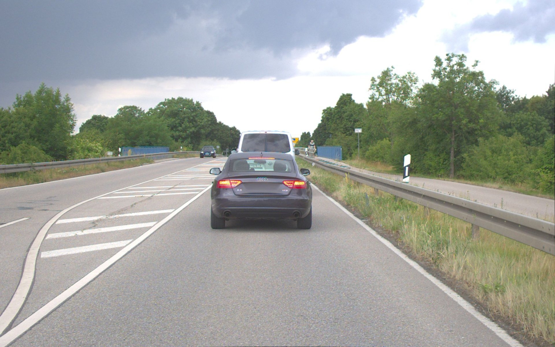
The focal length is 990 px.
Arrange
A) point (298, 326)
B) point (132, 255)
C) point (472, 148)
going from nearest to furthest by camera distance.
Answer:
1. point (298, 326)
2. point (132, 255)
3. point (472, 148)

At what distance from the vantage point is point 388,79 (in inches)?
2432

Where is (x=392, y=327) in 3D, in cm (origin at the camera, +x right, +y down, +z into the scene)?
(98, 132, 835)

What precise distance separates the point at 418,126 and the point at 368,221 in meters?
33.4

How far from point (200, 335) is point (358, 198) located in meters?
16.4

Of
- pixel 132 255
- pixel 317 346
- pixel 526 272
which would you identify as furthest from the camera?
pixel 132 255

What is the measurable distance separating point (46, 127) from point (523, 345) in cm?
5587

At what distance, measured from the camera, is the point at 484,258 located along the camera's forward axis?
1166 centimetres

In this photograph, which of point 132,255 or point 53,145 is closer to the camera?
point 132,255

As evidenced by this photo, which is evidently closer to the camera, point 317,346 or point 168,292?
point 317,346

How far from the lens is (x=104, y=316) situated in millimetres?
8763

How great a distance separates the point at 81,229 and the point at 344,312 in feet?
31.4

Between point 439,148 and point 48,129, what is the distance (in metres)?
24.8

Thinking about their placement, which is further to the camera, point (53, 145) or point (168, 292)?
point (53, 145)

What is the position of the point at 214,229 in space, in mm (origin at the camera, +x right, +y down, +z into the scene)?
(-1101, 1062, 17866)

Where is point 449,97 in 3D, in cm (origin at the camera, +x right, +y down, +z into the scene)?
(813, -339, 4637)

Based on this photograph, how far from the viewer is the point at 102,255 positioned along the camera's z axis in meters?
13.6

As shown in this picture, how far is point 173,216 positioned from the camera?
67.6 feet

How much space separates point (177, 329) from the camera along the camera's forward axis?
8197mm

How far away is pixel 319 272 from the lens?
468 inches

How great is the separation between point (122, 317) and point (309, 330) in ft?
5.87

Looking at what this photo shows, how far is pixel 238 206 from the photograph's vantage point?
17.0 metres

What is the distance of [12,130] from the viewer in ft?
189
